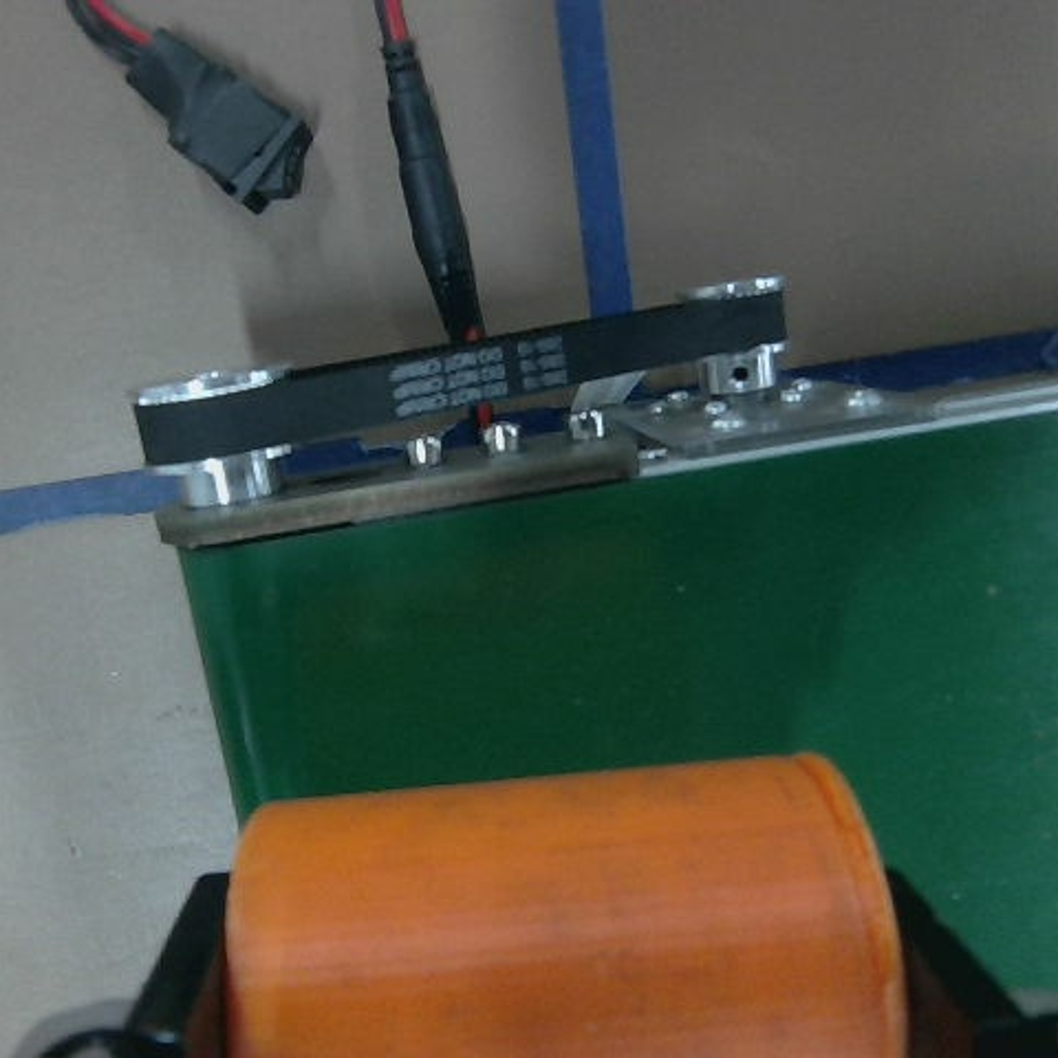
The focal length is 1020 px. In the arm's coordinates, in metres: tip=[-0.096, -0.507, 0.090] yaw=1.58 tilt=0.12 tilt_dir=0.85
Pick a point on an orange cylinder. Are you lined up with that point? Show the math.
Orange cylinder: at (556, 904)
Going straight down, the gripper lands at: (479, 688)
Gap right in the picture ≈ -0.006 m (as if seen from straight overhead; perspective puts the point's pixel right of the landing spot)
Gap up in the picture ≈ 0.025 m (as if seen from straight overhead; perspective puts the point's pixel below the landing spot)
Picture right, in the arm's axes = (cos(yaw), sin(yaw)) = (cos(1.58), sin(1.58)) = (-0.009, 1.000)
Picture up, in the arm's axes = (-sin(yaw), cos(yaw)) = (-1.000, -0.009)
Move = gap right * picture right + gap up * picture up = -0.006 * (-0.009, 1.000) + 0.025 * (-1.000, -0.009) = (-0.025, -0.006) m
Target = tip + move = (-0.096, -0.507) + (-0.025, -0.006) = (-0.121, -0.513) m
Length of the move = sqrt((-0.025)^2 + (-0.006)^2) = 0.026 m
Lined up (within 0.02 m)? 0.026 >= 0.02, so no
